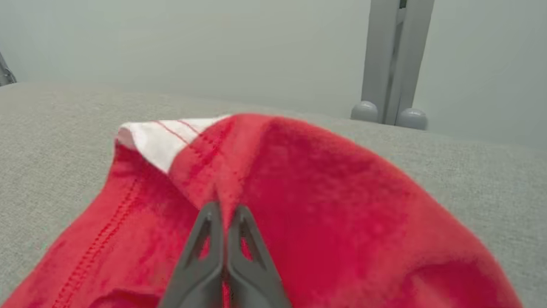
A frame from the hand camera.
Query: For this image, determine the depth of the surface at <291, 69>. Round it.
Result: 63cm.
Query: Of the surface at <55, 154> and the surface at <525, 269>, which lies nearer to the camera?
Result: The surface at <525, 269>.
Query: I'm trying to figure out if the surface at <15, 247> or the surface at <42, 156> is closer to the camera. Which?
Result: The surface at <15, 247>.
